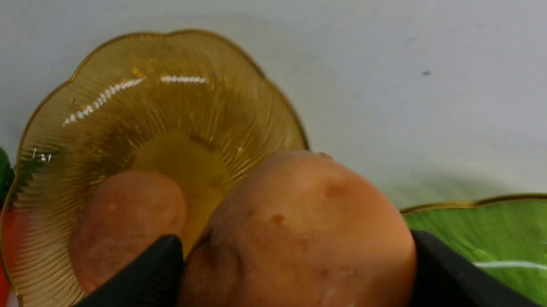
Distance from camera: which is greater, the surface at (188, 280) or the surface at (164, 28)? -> The surface at (164, 28) is the more distant one.
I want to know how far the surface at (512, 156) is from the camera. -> The depth is 23.6 centimeters.
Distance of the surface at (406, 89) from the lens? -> I'd say 26.9 centimeters.
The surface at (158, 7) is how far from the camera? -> That's 37.7 centimeters.
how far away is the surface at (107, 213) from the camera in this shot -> The surface at (107, 213) sits about 27.2 centimeters away.
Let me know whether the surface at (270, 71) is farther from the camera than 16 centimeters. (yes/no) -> yes
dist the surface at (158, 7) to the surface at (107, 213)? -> ~20.3 centimeters
